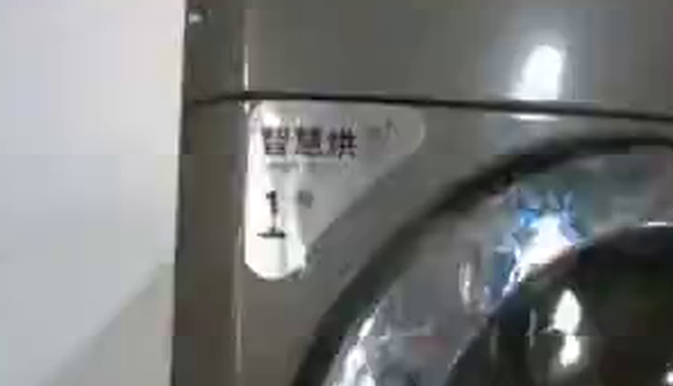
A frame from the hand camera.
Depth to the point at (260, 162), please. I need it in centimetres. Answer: about 50.6 centimetres
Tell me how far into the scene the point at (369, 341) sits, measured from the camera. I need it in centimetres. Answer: about 47.8 centimetres
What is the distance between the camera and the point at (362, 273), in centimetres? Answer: about 49.5 centimetres
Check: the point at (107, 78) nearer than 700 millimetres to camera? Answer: no
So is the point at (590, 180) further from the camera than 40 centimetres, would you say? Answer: yes
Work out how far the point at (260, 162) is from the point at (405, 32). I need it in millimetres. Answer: about 138 millimetres
